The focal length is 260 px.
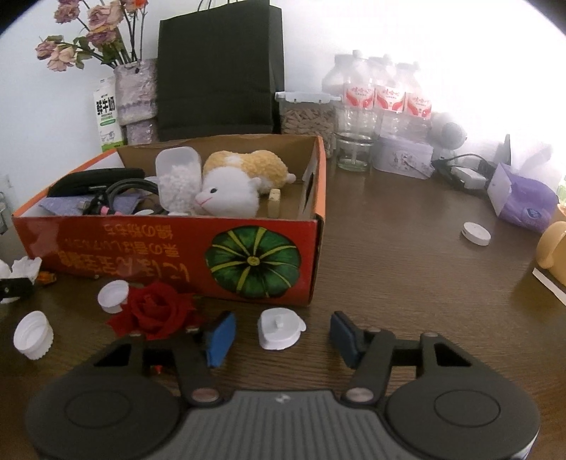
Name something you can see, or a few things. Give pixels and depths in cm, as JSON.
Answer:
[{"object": "white cap", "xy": [279, 329], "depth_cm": 15.7}, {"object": "rose", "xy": [156, 313], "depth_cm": 13.5}]

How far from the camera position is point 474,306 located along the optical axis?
178 mm

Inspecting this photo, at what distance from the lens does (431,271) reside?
215 millimetres

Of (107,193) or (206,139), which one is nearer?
(107,193)

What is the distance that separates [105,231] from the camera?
15.8cm

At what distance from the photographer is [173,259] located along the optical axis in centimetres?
16.6

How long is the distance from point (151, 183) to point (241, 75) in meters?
0.27

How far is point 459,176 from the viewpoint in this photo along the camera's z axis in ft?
1.33

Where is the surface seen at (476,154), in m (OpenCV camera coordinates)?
(0.459, -0.241, 0.468)

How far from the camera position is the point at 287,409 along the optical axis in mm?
51

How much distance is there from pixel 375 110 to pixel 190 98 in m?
0.36

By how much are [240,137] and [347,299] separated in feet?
0.84

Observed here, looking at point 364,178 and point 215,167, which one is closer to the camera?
point 215,167

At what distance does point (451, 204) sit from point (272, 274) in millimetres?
326

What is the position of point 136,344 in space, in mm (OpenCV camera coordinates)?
(-50, 30, 75)

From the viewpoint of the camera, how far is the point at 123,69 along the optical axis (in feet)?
1.27

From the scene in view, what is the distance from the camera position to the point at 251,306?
0.18 meters

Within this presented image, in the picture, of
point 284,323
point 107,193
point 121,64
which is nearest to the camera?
point 284,323
